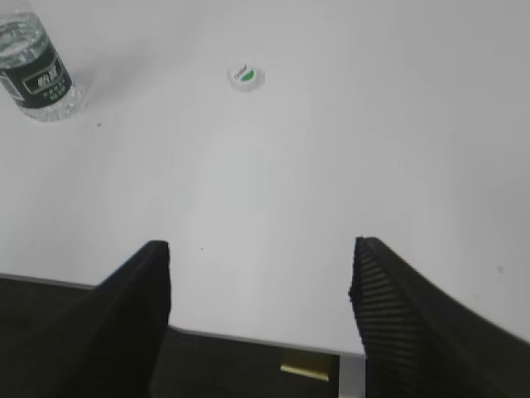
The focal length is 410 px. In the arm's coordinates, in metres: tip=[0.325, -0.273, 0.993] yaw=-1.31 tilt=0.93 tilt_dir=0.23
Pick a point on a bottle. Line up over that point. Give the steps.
Bottle: pixel (37, 79)
Where the gripper would land: (250, 352)
Offset right in the picture: about -0.185 m
Offset up in the picture: about 0.218 m
Picture right, in the arm's axes = (cos(yaw), sin(yaw)) = (cos(-1.31), sin(-1.31)) = (0.258, -0.966)
Picture up, in the arm's axes = (-sin(yaw), cos(yaw)) = (0.966, 0.258)
Move = offset right * picture right + offset up * picture up = -0.185 * (0.258, -0.966) + 0.218 * (0.966, 0.258) = (0.163, 0.235) m
Goal = tip + move = (0.325, -0.273) + (0.163, 0.235) = (0.488, -0.038) m
Distance to move = sqrt(0.163^2 + 0.235^2) = 0.286 m
Lined up before the move (within 0.02 m)? 0.286 >= 0.02, so no
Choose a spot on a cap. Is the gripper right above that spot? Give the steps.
Cap: pixel (246, 79)
Where the gripper would land: (250, 352)
Offset right in the picture: about -0.005 m
Offset up in the picture: about 0.251 m
Picture right, in the arm's axes = (cos(yaw), sin(yaw)) = (cos(-1.31), sin(-1.31)) = (0.258, -0.966)
Picture up, in the arm's axes = (-sin(yaw), cos(yaw)) = (0.966, 0.258)
Move = offset right * picture right + offset up * picture up = -0.005 * (0.258, -0.966) + 0.251 * (0.966, 0.258) = (0.241, 0.070) m
Goal = tip + move = (0.325, -0.273) + (0.241, 0.070) = (0.566, -0.203) m
Distance to move = sqrt(0.241^2 + 0.070^2) = 0.251 m
Lined up (within 0.02 m)? 0.251 >= 0.02, so no
